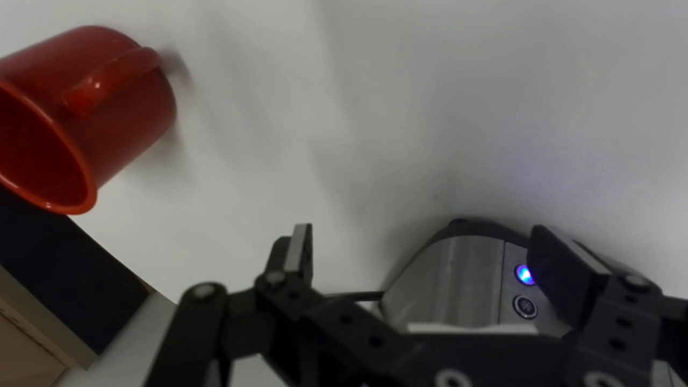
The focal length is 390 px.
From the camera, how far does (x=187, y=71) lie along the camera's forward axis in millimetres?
242

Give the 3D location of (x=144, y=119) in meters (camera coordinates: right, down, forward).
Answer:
(-0.121, -0.046, 0.239)

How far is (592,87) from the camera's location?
0.572 feet

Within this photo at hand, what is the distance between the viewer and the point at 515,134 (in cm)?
19.9

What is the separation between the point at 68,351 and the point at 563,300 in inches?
34.39

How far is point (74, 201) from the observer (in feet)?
0.752

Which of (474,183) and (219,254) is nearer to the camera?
(474,183)

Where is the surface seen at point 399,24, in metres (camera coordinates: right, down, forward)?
(0.025, -0.080, 0.184)

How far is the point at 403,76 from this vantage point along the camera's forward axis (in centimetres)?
19.9

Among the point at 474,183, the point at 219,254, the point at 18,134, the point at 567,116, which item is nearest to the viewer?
the point at 567,116

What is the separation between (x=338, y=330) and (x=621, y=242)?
20.1cm

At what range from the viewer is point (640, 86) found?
6.60 inches

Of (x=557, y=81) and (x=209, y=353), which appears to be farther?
(x=557, y=81)

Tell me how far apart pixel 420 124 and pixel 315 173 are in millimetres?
80

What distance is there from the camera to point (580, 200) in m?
0.210

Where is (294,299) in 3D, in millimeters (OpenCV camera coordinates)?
(-14, 28, 107)

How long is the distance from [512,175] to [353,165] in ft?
0.300

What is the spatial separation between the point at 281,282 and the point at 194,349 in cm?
3.1

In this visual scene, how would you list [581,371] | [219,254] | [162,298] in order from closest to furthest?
[581,371]
[219,254]
[162,298]

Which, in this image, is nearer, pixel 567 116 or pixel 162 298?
pixel 567 116

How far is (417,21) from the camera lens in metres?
0.181

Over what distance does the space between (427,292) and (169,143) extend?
0.211m

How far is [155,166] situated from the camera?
0.310 meters
